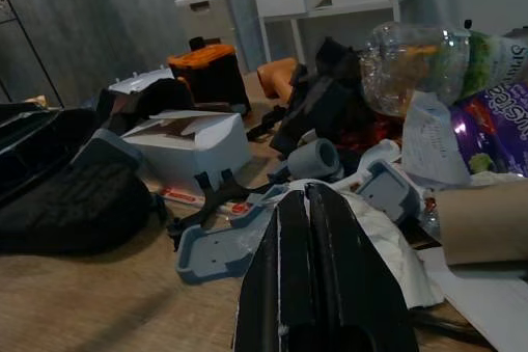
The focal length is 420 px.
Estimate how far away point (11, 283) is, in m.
0.33
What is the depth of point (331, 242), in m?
0.08
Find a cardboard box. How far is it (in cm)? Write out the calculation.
Position in the image: (183, 144)
Opposite edges: (153, 172), (240, 118)
Size in the image = √((240 − 153)² + (172 − 118)²) = 102 px
Physical size ≈ 9.4 cm
Distance = focal length × physical size ÷ size in the image = 420 × 9.4 ÷ 102 = 38.7 cm
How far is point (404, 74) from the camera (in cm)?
28.1
